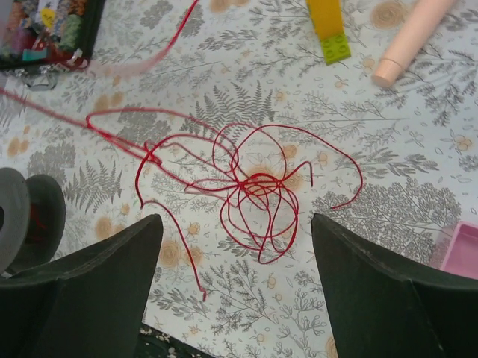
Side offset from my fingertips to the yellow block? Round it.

Right by 10 centimeters.

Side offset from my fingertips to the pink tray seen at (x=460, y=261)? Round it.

Right by 22 centimeters.

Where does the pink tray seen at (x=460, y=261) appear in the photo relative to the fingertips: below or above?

Below.

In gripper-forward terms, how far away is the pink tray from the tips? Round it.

About 4 centimeters.

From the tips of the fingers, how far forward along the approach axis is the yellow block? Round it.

About 29 centimeters.

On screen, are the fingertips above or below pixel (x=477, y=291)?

Above.

